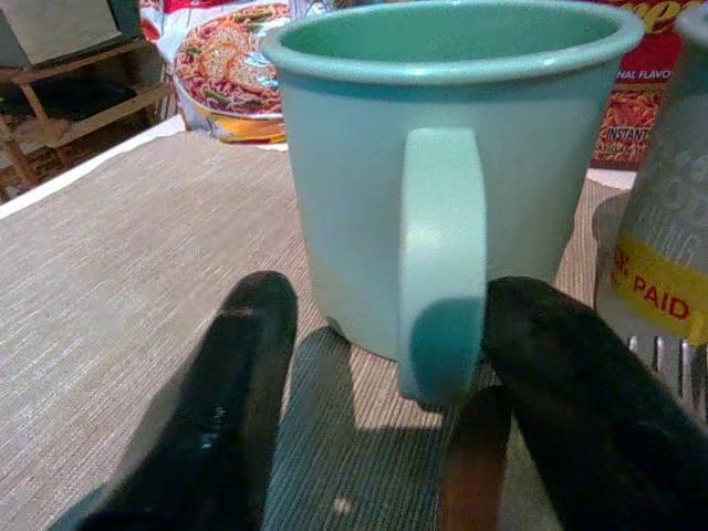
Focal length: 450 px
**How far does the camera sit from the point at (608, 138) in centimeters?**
19.2 centimeters

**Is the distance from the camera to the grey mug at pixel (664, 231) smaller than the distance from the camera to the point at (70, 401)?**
yes

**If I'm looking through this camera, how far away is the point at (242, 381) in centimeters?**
6.7 centimeters

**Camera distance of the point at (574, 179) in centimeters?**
9.7 centimeters

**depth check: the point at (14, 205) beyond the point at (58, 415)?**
yes

